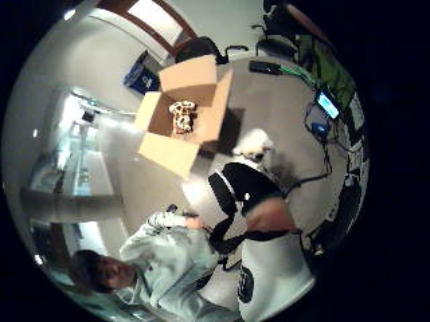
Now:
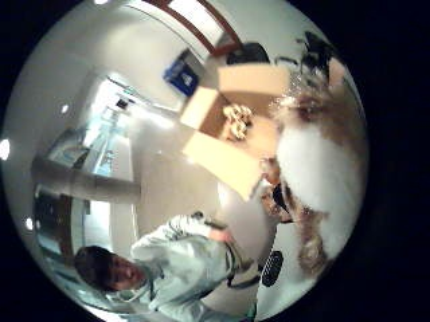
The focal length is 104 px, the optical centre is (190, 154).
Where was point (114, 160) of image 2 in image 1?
[91, 177]
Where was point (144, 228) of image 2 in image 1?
hidden
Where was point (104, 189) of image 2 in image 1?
[88, 209]
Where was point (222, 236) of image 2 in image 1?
[196, 223]
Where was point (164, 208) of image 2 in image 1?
[149, 213]
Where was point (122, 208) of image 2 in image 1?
[110, 224]
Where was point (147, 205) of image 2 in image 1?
[133, 215]
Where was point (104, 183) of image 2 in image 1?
[85, 202]
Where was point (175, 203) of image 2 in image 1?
[157, 205]
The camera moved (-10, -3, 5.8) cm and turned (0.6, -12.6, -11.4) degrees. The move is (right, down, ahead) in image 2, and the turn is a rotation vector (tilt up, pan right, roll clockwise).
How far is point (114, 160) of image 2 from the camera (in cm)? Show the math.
Same point in image 1: (91, 177)
Lens distortion: too large to triangulate
Estimated depth: about 303.4 cm
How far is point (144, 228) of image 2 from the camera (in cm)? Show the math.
Same point in image 1: hidden, so can't triangulate
Estimated depth: about 198.8 cm
